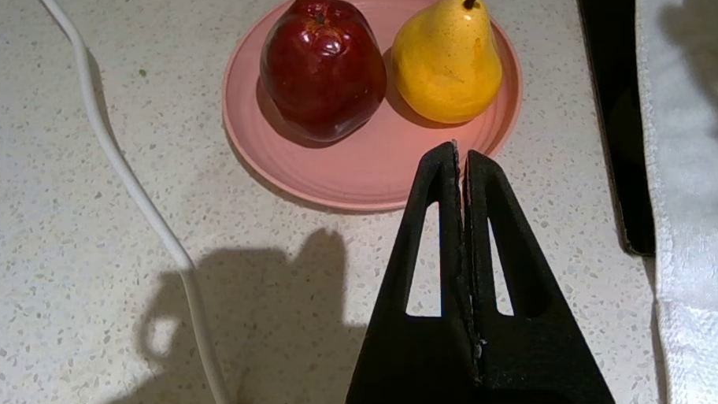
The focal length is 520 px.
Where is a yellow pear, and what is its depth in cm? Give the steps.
Location: (447, 65)
Opposite edges: (439, 0), (453, 123)
Span in pixels = sqrt((453 - 439)^2 + (123 - 0)^2) = 124 px
True span: about 7.2 cm
Depth = focal length * true span / span in pixels = 520 * 7.2 / 124 = 30.2 cm
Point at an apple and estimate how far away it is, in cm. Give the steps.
Location: (321, 59)
Opposite edges: (286, 10), (360, 125)
Span in pixels = sqrt((360 - 286)^2 + (125 - 10)^2) = 137 px
True span: about 7.4 cm
Depth = focal length * true span / span in pixels = 520 * 7.4 / 137 = 28.1 cm
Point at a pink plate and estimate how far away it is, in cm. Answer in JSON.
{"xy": [353, 173], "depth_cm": 31.6}
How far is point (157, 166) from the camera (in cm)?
32.1
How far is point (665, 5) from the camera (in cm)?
39.1
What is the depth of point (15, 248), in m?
0.292
